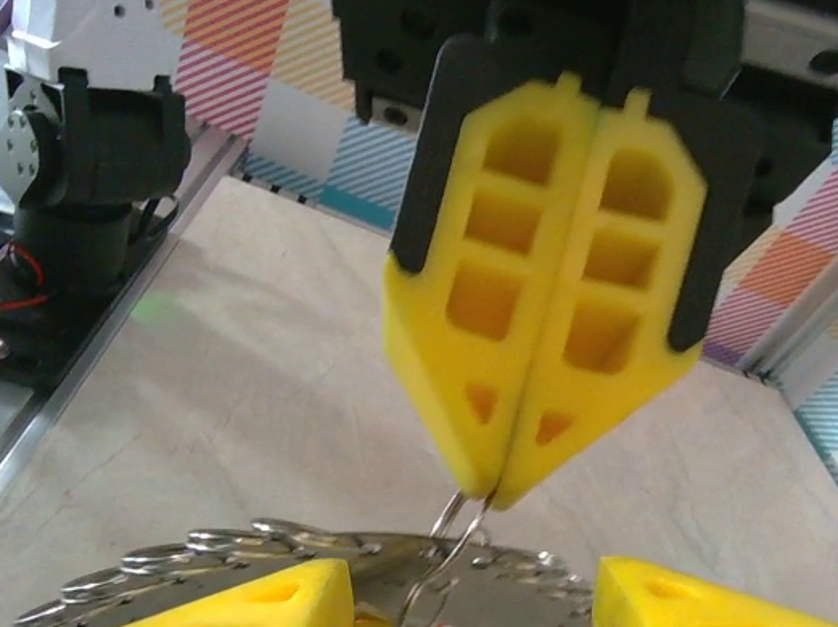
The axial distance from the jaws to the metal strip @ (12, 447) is 7.8 in.
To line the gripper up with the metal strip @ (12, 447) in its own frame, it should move 9.2 in left and 4.4 in down.
